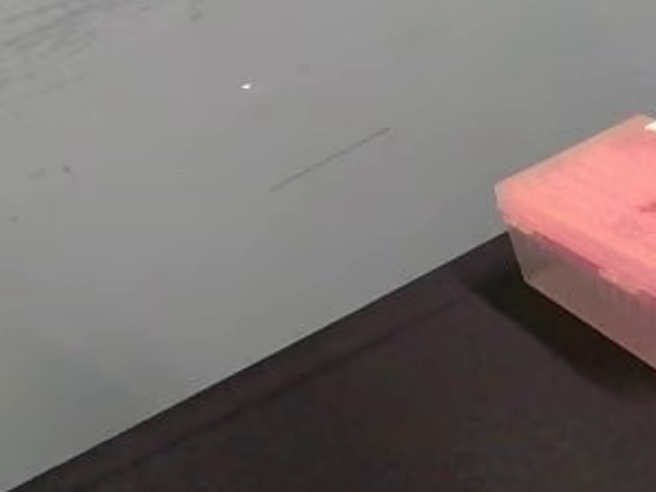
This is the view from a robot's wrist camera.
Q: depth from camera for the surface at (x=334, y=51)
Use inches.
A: 26.8 inches
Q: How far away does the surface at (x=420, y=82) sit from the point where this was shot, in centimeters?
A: 71.4 centimeters
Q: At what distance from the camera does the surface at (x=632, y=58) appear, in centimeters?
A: 77.4 centimeters
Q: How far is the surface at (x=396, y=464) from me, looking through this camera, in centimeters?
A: 36.6 centimeters
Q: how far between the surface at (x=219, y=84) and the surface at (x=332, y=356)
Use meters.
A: 0.288 meters
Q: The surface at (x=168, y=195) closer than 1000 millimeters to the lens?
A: yes
